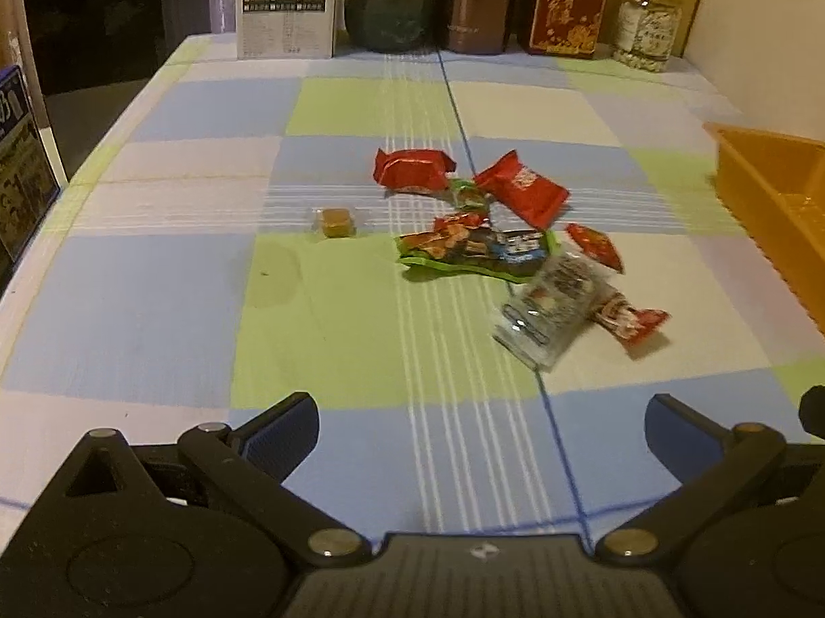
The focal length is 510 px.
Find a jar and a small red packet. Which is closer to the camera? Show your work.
Jar: pixel (649, 15), depth: about 66.5 cm
Small red packet: pixel (536, 199), depth: about 39.2 cm
Depths: 39.2 < 66.5
Answer: small red packet
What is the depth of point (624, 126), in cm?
56.1
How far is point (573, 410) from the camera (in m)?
0.275
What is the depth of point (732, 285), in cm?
37.4
